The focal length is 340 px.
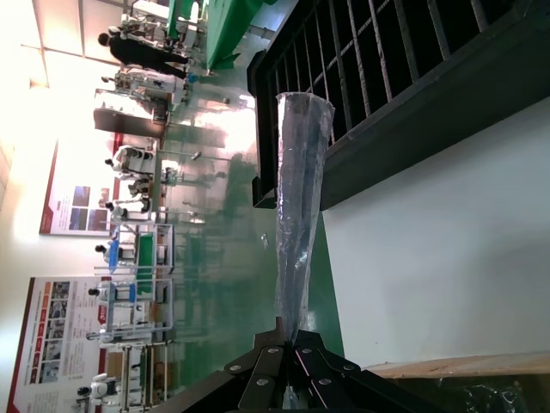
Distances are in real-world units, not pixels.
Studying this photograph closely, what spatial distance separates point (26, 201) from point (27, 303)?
6.089 feet

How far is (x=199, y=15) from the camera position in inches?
198.81

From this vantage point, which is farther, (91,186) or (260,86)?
(91,186)

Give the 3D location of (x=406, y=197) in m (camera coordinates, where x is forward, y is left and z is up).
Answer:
(0.525, -0.209, 0.011)

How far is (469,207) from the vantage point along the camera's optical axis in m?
0.43

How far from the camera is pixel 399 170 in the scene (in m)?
0.54

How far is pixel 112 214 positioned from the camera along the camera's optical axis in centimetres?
594.9

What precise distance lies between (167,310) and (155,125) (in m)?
3.72

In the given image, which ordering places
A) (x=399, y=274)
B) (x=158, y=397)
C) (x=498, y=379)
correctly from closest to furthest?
(x=498, y=379) < (x=399, y=274) < (x=158, y=397)

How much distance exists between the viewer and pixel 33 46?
6.04 meters

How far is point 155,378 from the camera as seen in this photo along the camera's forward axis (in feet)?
17.87

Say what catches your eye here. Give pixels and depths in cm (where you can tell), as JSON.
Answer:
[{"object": "black container", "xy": [404, 138], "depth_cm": 43.5}, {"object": "box", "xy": [455, 369], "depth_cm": 27.7}, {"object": "packaging", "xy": [301, 207]}]

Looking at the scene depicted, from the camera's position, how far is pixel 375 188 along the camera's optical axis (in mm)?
590

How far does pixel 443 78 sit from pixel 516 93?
0.323ft

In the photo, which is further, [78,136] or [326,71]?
[78,136]

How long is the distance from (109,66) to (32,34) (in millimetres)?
1274

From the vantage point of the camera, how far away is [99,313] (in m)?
6.14

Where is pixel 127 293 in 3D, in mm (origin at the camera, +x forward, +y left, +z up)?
(5925, 2562, -1569)
